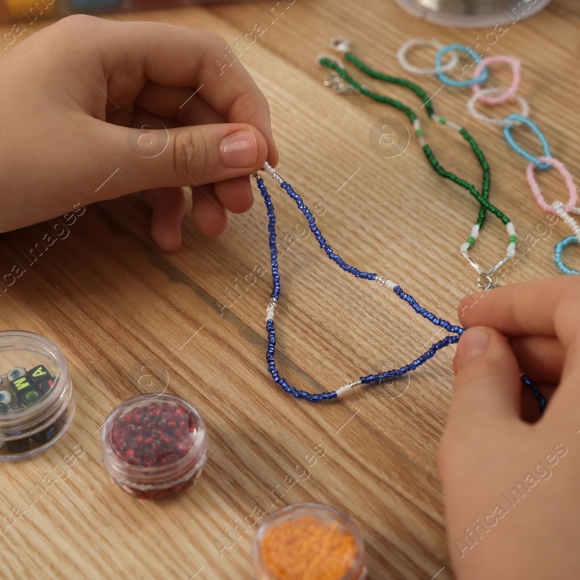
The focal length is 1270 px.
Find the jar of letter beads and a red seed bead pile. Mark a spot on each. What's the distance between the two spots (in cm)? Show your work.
Jar of letter beads: at (9, 395), depth ≈ 36.4 cm
Red seed bead pile: at (154, 435), depth ≈ 35.2 cm
Gap in the image plane ≈ 4.3 cm
Depth gap = 36.4 − 35.2 = 1.2 cm
Straight-line distance = √(gap in the image plane² + depth gap²) = √(4.3² + 1.2²) = 4.5 cm
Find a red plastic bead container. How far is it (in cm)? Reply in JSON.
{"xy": [154, 445], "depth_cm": 35.0}
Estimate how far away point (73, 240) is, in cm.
41.1
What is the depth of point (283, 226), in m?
0.42
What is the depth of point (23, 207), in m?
0.39
